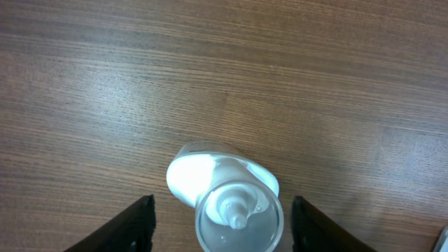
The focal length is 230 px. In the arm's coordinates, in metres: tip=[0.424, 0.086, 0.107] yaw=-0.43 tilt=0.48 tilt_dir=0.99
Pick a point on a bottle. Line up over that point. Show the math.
Bottle: at (245, 184)
Where the gripper would land: (222, 207)
Gap right in the picture ~ 0.006 m
Gap up in the picture ~ 0.013 m
Picture right, in the arm's axes = (cos(yaw), sin(yaw)) = (cos(-0.43), sin(-0.43)) = (0.909, -0.417)
Picture up, in the arm's axes = (-sin(yaw), cos(yaw)) = (0.417, 0.909)
Move = gap right * picture right + gap up * picture up = 0.006 * (0.909, -0.417) + 0.013 * (0.417, 0.909) = (0.011, 0.009) m
Target = tip + move = (0.424, 0.086) + (0.011, 0.009) = (0.435, 0.095) m
Distance to move = sqrt(0.011**2 + 0.009**2) = 0.014 m
Lined up before the move (within 0.02 m)? 0.014 < 0.02, so yes
